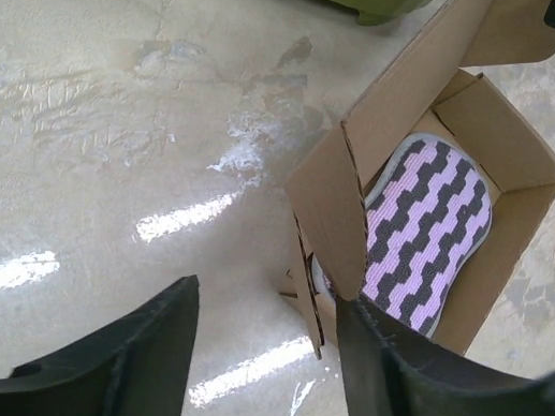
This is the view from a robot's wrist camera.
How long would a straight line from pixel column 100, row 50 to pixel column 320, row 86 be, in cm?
13.9 centimetres.

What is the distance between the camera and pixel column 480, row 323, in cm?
23.8 centimetres.

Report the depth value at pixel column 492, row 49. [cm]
22.3 centimetres.

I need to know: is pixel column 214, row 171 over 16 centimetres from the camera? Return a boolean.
True

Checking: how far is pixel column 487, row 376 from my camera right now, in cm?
6.5 centimetres.

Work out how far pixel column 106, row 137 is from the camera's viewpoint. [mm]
242 millimetres.

